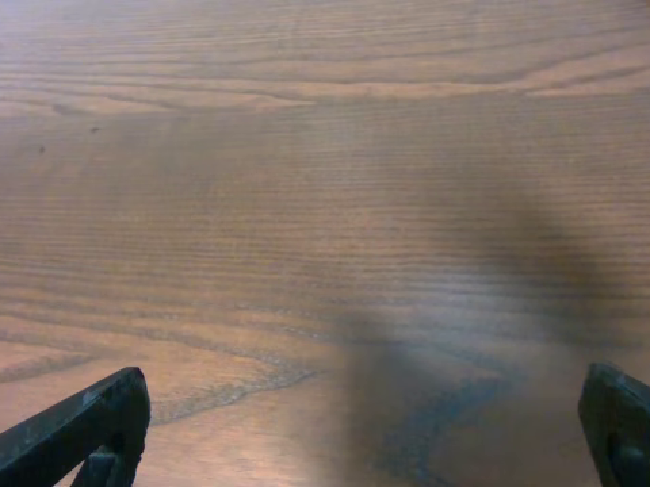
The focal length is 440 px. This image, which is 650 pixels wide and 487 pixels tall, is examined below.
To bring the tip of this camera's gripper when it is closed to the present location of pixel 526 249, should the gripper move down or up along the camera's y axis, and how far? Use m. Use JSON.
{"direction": "up", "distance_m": 0.031}

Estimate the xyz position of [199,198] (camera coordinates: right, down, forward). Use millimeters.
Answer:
(-75, -27, 272)

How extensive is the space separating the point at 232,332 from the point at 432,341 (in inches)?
3.80

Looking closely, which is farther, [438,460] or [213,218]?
[213,218]

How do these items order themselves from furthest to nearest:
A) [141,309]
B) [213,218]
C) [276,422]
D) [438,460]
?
[213,218]
[141,309]
[276,422]
[438,460]

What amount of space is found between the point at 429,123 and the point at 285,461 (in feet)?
0.675

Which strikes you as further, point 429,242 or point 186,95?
point 186,95

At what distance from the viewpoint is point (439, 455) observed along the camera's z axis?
0.172 metres

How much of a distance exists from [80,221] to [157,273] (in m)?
0.074

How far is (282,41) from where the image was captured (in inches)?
13.73

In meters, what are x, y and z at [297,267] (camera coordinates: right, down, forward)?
(-0.014, 0.012, 0.232)

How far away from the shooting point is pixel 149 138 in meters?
0.311

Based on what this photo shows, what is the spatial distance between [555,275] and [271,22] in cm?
30.0

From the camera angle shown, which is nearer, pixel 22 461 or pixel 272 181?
pixel 22 461

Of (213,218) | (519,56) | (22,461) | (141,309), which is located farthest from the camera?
(519,56)

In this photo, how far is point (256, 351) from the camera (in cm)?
21.1

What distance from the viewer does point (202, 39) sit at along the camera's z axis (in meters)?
0.369

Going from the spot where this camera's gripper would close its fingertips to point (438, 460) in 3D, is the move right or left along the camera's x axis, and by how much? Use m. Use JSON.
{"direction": "right", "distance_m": 0.037}

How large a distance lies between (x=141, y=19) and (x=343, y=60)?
0.676ft

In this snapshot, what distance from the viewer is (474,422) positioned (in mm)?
176

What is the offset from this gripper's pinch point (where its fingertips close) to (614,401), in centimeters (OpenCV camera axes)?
(4.8, -0.4, -1.4)

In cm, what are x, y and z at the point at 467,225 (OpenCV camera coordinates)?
(7.6, -1.0, 22.7)

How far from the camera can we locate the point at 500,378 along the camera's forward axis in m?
0.183

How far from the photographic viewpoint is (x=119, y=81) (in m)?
0.355

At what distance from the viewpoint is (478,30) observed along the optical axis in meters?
0.315

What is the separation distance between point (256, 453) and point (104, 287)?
127 millimetres

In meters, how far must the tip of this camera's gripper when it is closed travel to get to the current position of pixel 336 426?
0.101
